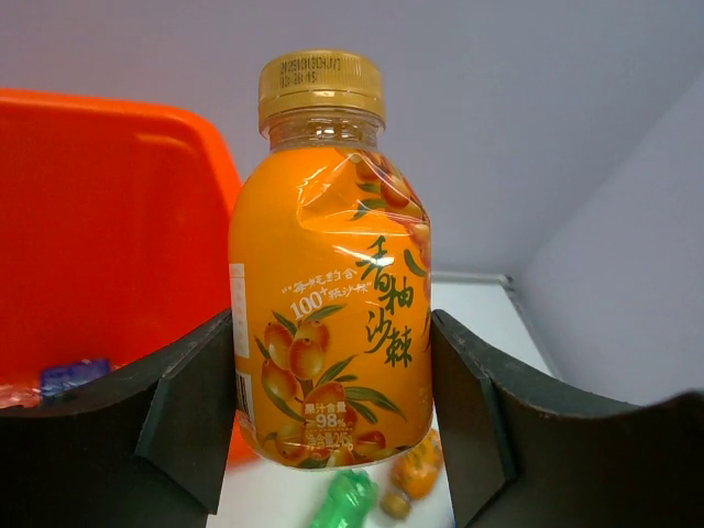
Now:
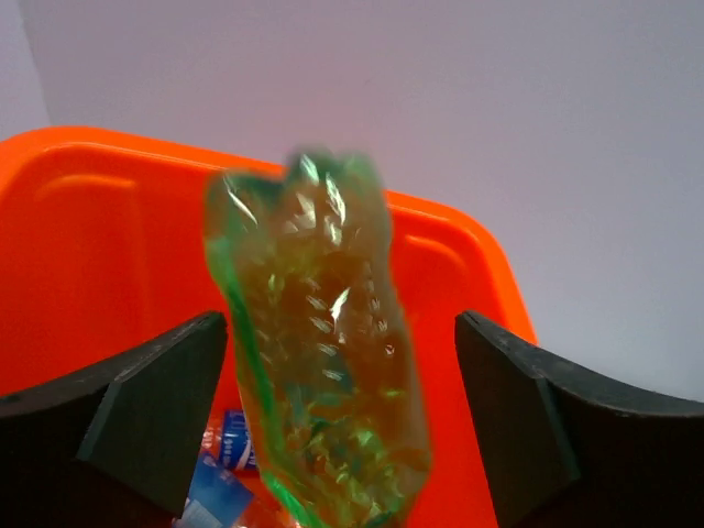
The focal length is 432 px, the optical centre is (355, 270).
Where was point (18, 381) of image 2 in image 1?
out of view
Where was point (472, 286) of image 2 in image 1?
[199, 163]
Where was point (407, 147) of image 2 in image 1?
[165, 81]
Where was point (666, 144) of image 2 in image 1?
[376, 46]
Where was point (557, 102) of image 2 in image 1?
[277, 19]
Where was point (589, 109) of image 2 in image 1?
[305, 22]
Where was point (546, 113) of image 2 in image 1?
[272, 31]
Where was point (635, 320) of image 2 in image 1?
hidden
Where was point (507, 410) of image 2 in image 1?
on the gripper
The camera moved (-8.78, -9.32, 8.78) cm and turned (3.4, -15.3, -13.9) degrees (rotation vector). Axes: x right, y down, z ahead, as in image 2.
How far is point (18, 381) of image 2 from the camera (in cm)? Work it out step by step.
In image 1: out of view, so can't triangulate
Depth by eye ~ 24.5 cm
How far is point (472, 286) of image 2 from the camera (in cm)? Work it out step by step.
In image 1: (199, 163)
Lens distortion: small
Without the rotation = (199, 163) rotated by (-3.4, 15.3, 13.9) degrees = (346, 176)
Disparity in x = 346 - 472 = -126 px
Pixels from centre = 346 - 355 = -9 px
Depth = (focal length * move right - pixels from centre * move ahead) / disparity = (432 * (-8.78) - (-9) * 8.78) / (-126) = (-3792.96 - (-79.02)) / (-126) = -3713.94 / (-126) = 29.5 cm
